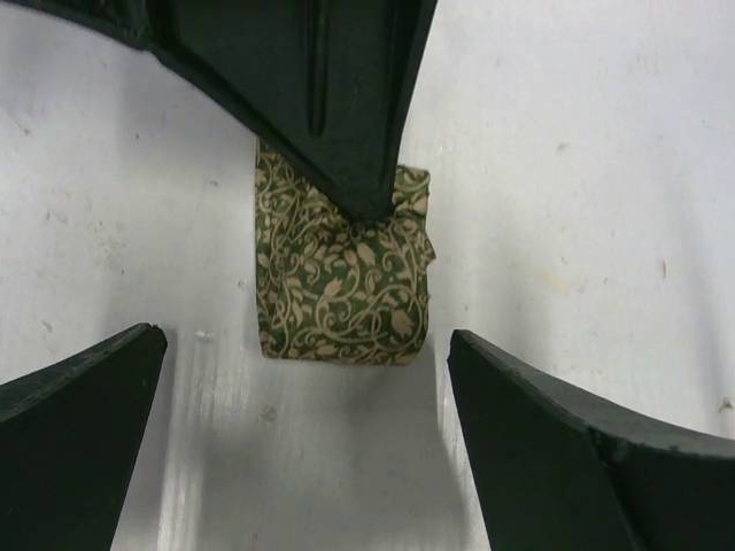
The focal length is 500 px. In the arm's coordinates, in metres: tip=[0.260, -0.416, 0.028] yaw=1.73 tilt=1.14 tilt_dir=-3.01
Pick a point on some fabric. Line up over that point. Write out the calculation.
Fabric: pixel (341, 270)
Going straight down, the gripper lands at: (302, 338)
Offset right in the picture ≈ 0.010 m
Offset up in the picture ≈ 0.019 m
Picture right, in the arm's axes = (cos(yaw), sin(yaw)) = (cos(1.73), sin(1.73)) = (-0.159, 0.987)
Picture up, in the arm's axes = (-sin(yaw), cos(yaw)) = (-0.987, -0.159)
Move = offset right · picture right + offset up · picture up = 0.010 · (-0.159, 0.987) + 0.019 · (-0.987, -0.159) = (-0.020, 0.007) m
New position = tip + move = (0.260, -0.416) + (-0.020, 0.007) = (0.240, -0.409) m
Length of the move = √((-0.020)² + 0.007²) = 0.021 m
Lined up to begin with (within 0.02 m)? 0.021 ≥ 0.02, so no
